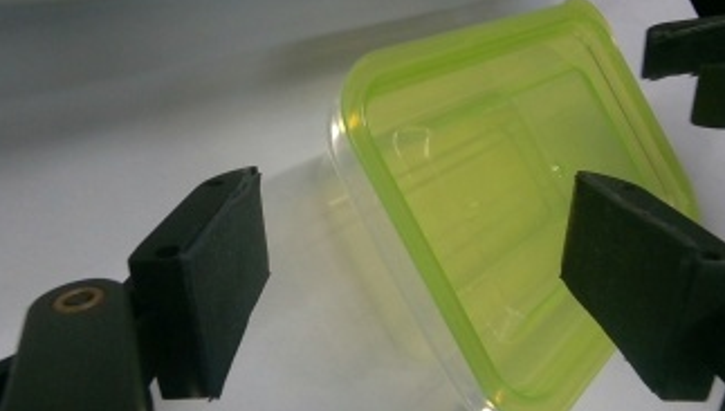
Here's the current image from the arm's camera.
- Depth reading at pixel (171, 382)? Round it. Don't use digits.
- three inches
- Depth reading at pixel (602, 394)? Round it. Don't use digits.
- eight inches
- Depth reading at pixel (699, 61)? Round it. Don't use digits.
- eight inches
- Depth reading at pixel (324, 135)? Round it. Don't use digits.
- seven inches
- Depth reading at pixel (521, 192)? Round it. Don't use digits.
- eight inches
- Depth reading at pixel (643, 252)? Round it. Don't use digits.
- three inches
- What is the distance between the camera and pixel (77, 205)? Round it. Don't use digits.
- five inches
- Distance, pixel (77, 205) to pixel (324, 135)? Round it. Don't use digits.
- three inches
